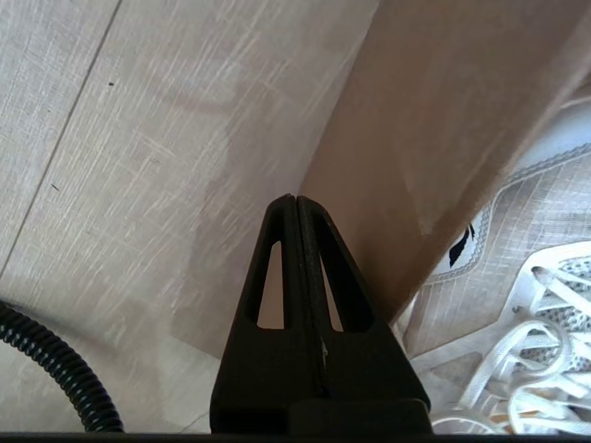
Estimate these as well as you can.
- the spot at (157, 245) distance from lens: 266 millimeters
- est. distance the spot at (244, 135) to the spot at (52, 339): 219 millimeters
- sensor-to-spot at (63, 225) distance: 254 millimeters
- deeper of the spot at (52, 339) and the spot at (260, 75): The spot at (52, 339)
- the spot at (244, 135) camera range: 224 millimeters
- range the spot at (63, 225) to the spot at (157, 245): 63 millimeters
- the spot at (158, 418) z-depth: 387 millimeters
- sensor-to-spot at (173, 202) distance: 248 millimeters
